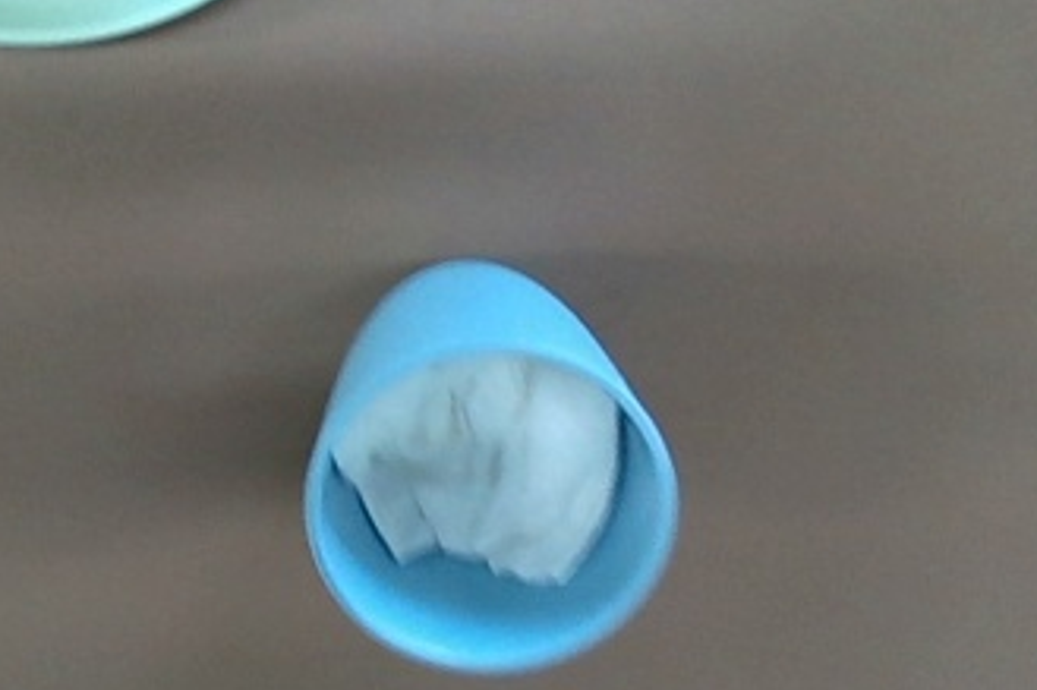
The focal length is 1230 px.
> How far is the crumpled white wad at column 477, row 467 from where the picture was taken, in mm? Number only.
296
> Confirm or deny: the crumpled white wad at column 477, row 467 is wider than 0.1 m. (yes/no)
No
